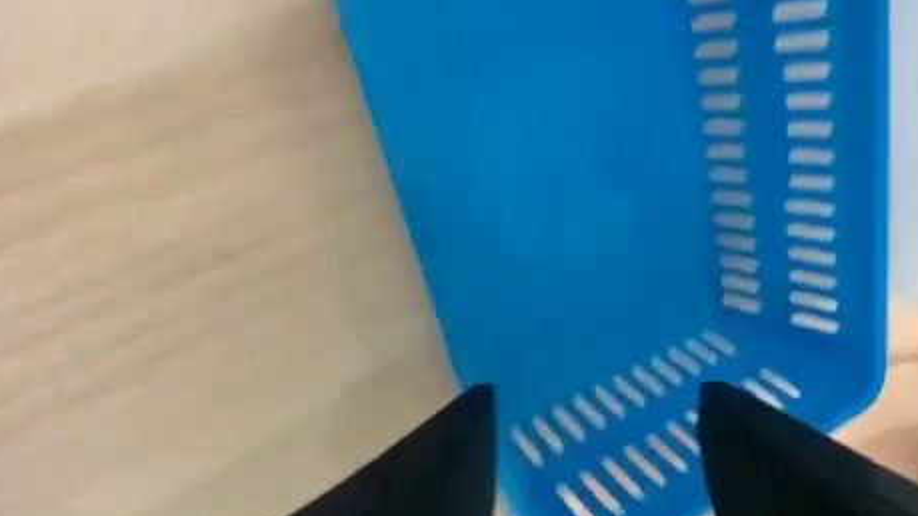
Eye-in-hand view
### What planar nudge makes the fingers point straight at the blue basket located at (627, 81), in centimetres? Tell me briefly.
Just 1 cm right and 5 cm up.

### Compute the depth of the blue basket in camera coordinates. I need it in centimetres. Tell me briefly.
About 17 cm.

